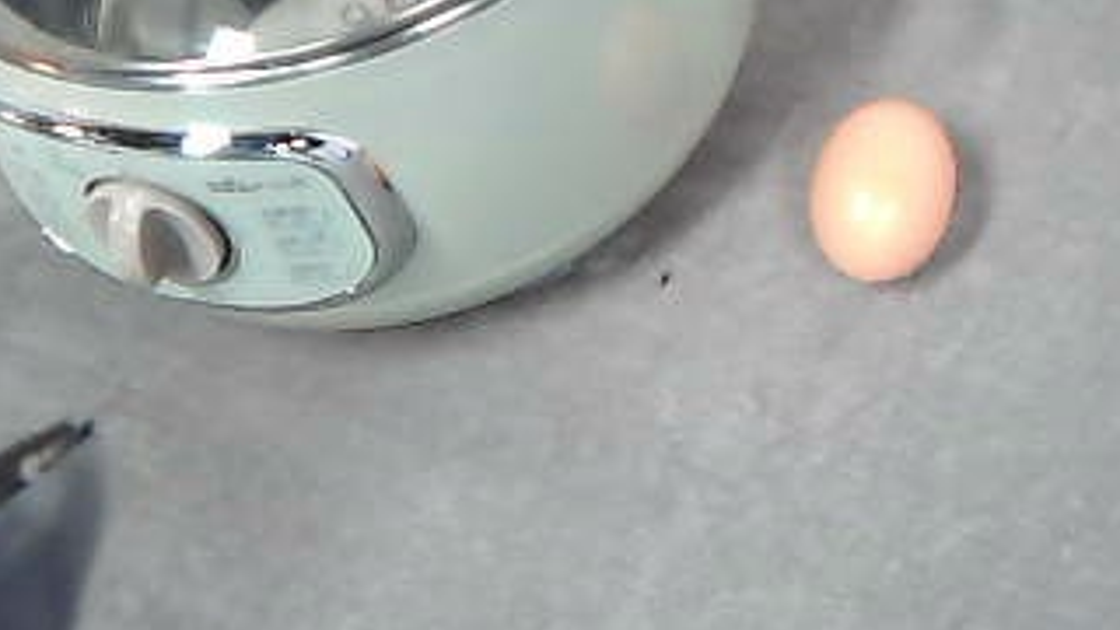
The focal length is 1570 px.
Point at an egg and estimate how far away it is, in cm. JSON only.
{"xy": [883, 183], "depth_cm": 45.6}
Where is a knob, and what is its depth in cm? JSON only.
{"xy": [159, 236], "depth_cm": 41.0}
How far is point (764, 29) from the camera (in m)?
0.540
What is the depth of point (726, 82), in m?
0.483
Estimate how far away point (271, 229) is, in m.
0.410
